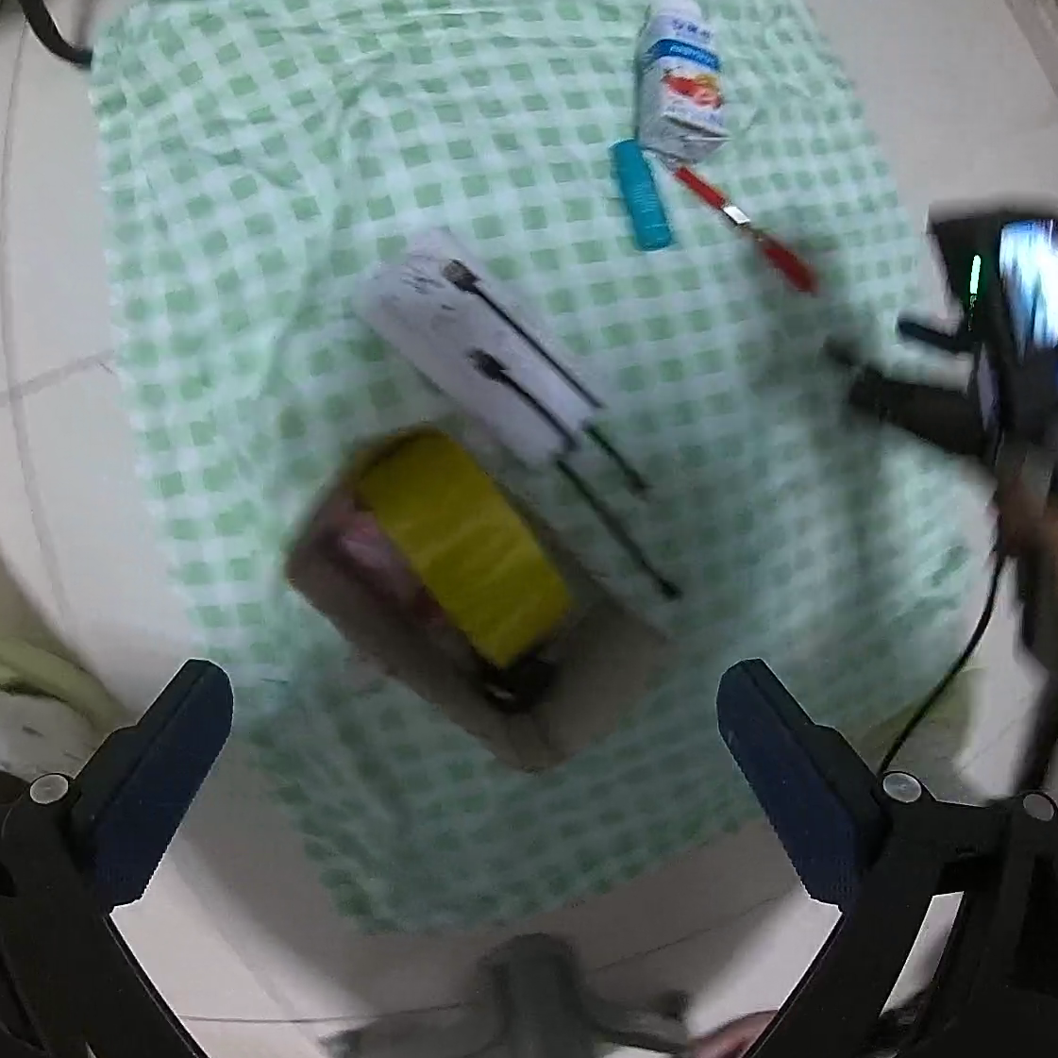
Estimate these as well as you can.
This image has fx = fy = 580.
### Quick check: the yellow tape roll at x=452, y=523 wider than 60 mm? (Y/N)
N

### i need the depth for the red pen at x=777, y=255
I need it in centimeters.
31.5 cm

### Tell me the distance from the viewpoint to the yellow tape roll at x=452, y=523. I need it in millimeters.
208 mm

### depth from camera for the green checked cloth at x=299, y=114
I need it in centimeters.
26.8 cm

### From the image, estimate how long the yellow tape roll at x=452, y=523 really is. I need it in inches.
3.7 in

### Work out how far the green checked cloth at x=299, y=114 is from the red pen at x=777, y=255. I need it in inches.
12.0 in

